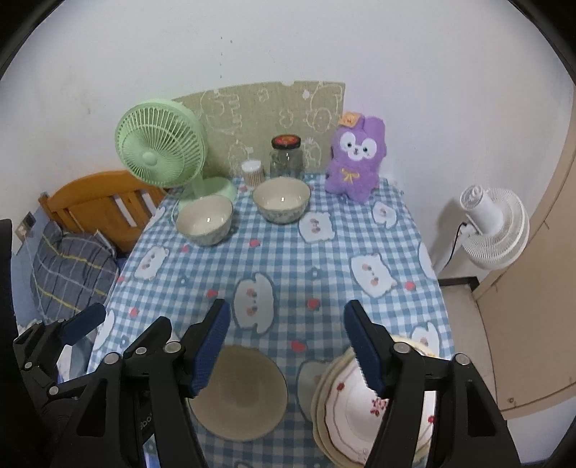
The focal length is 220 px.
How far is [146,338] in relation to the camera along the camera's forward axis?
0.107 metres

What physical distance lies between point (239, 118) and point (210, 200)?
239 millimetres

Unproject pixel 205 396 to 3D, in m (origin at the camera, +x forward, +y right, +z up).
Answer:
(0.225, -0.104, -0.192)

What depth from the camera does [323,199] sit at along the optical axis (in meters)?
0.552

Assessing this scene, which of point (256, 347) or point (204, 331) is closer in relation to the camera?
point (204, 331)

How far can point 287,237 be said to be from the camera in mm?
476

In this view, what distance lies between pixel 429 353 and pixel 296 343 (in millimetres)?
212

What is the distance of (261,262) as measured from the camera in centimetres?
43.5

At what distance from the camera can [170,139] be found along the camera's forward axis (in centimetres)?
32.8

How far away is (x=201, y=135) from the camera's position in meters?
0.356

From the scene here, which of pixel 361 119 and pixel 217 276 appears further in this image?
pixel 361 119

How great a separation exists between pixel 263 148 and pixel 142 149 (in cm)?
33.6

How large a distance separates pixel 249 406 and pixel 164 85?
716 mm

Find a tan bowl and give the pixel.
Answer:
(239, 392)

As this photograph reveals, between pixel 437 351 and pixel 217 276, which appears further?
pixel 217 276

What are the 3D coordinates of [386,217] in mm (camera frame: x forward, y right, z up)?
(488, 237, 70)

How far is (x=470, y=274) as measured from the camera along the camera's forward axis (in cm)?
101.7

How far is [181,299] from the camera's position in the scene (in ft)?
1.268
